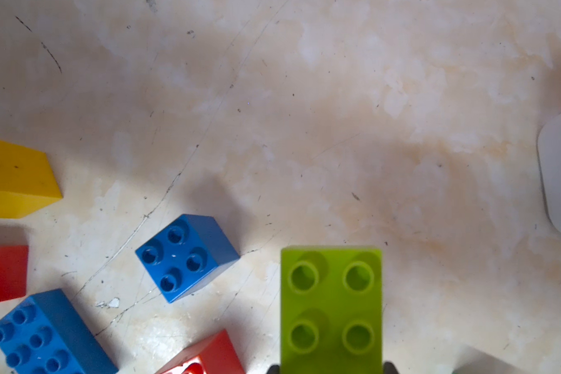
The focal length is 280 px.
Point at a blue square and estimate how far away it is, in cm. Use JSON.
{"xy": [62, 364], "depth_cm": 16.0}
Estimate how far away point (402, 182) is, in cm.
18.2
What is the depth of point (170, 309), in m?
0.182
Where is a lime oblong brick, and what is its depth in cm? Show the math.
Position in the image: (331, 279)
Opposite edges: (281, 359), (381, 359)
Span in the image = 381 - 281 = 100 px
True span ≈ 2.9 cm
Depth = focal length × true span / span in the image = 280 × 2.9 / 100 = 8.1 cm
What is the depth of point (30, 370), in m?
0.162
